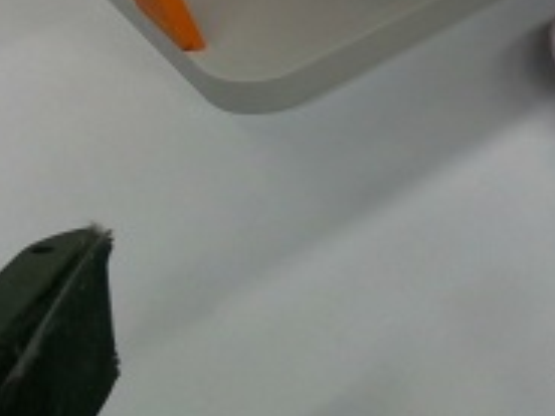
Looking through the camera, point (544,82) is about 19.4 cm away.
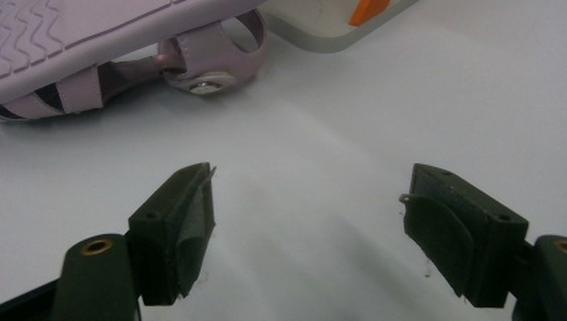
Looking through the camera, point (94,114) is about 16.6 cm away.
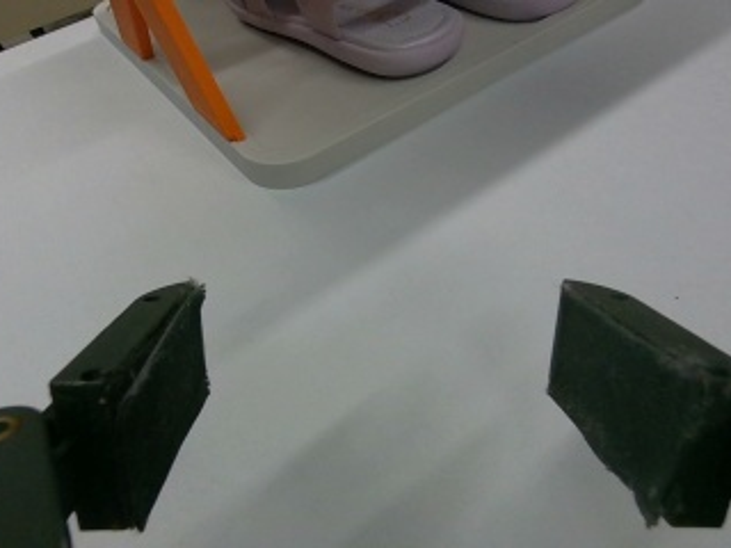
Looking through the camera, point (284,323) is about 15.7 cm away.
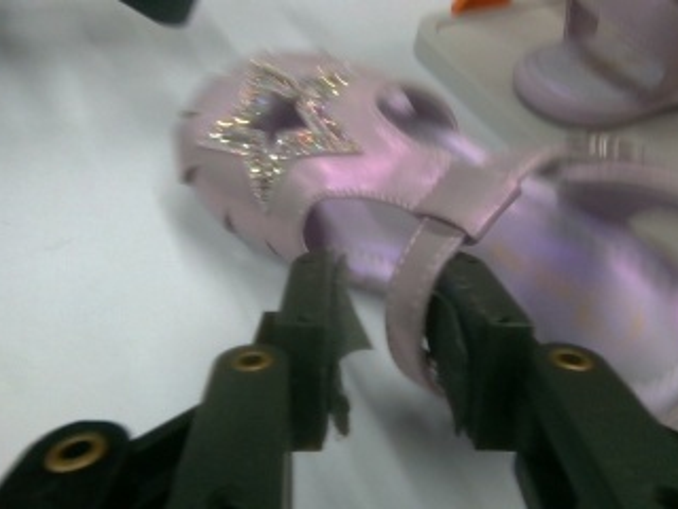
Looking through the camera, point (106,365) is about 13.8 cm away.
